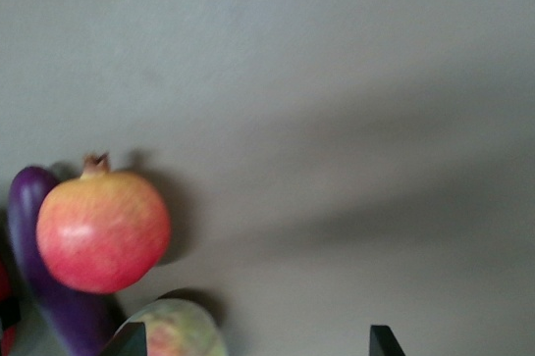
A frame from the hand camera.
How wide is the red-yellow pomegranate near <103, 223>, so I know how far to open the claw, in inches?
2.9 inches

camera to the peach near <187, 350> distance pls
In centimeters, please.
23.6 centimeters

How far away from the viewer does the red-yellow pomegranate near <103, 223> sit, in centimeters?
20.4 centimeters

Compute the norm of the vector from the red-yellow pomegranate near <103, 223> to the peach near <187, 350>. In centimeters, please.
9.5 centimeters

